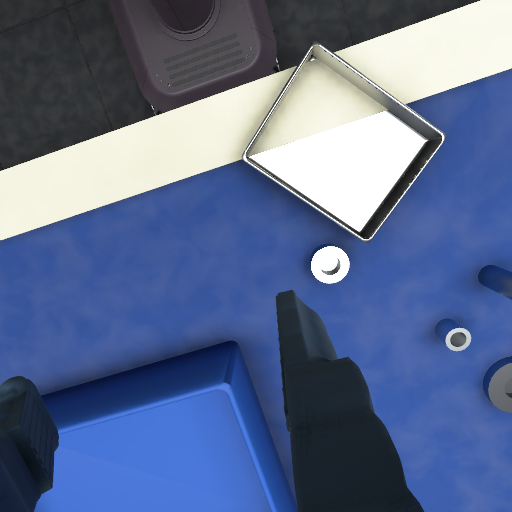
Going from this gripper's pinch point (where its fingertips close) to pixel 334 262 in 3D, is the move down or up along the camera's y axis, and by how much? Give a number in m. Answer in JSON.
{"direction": "up", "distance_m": 0.028}

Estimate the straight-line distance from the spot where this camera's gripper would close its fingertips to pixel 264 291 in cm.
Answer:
24.9

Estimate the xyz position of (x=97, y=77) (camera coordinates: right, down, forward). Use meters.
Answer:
(-0.536, -0.604, 1.266)

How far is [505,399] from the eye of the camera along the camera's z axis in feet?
1.467

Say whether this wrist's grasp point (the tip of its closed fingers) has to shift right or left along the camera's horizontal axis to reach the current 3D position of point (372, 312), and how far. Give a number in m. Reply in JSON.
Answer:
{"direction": "right", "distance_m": 0.124}

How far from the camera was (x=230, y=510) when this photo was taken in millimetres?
497

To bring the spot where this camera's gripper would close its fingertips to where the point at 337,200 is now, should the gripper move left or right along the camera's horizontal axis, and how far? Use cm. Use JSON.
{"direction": "right", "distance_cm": 7.6}

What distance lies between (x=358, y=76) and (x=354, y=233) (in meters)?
0.151

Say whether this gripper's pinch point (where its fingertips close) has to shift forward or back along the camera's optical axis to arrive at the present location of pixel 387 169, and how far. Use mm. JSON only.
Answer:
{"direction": "forward", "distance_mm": 213}

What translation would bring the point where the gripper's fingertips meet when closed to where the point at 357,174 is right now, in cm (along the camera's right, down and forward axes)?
(9.6, -12.3, 21.4)

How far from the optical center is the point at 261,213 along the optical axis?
420mm

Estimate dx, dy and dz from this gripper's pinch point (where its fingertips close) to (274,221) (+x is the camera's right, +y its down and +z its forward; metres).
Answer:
(0.007, -0.074, 0.232)

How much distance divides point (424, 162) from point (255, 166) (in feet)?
0.550

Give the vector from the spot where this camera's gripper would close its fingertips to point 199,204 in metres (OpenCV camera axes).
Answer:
(-0.077, -0.093, 0.230)

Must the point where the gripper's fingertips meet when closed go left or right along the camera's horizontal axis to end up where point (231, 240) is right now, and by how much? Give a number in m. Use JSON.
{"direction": "left", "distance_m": 0.042}

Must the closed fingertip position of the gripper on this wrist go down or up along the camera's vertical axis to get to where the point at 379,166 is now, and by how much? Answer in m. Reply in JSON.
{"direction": "up", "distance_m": 0.131}

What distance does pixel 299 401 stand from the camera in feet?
0.323

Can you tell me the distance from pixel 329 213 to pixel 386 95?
128mm

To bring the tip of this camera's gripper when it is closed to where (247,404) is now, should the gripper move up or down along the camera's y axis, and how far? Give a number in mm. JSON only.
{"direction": "down", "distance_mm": 123}

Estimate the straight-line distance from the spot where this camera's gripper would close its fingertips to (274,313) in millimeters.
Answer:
257
